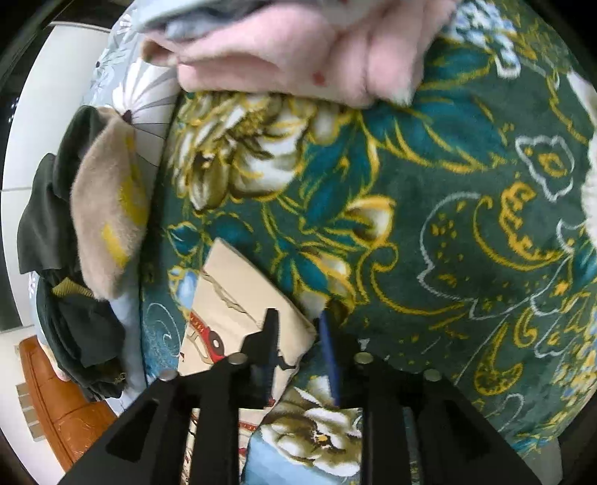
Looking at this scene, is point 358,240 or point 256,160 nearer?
point 358,240

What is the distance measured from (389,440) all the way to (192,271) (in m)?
0.206

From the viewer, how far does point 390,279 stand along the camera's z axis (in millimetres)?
122

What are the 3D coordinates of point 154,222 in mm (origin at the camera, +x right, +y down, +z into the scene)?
(-169, -39, 227)

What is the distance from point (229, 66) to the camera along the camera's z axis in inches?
4.51

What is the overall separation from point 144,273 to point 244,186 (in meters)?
0.207

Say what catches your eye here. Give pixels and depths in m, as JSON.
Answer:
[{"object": "blanket", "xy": [429, 209], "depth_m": 0.108}]

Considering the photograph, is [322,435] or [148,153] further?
[148,153]

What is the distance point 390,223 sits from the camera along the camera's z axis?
119 mm

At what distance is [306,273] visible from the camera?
14.6 centimetres

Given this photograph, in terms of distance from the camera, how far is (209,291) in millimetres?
187

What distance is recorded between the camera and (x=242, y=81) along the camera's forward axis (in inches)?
4.99

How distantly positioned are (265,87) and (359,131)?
0.074 meters

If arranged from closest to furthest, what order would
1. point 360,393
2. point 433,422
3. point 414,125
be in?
1. point 433,422
2. point 360,393
3. point 414,125

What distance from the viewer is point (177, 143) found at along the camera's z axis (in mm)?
195

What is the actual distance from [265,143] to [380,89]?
3.50 inches

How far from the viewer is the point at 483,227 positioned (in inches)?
3.75

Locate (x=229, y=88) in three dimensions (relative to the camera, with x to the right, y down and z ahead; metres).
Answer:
(-0.055, -0.133, 0.139)
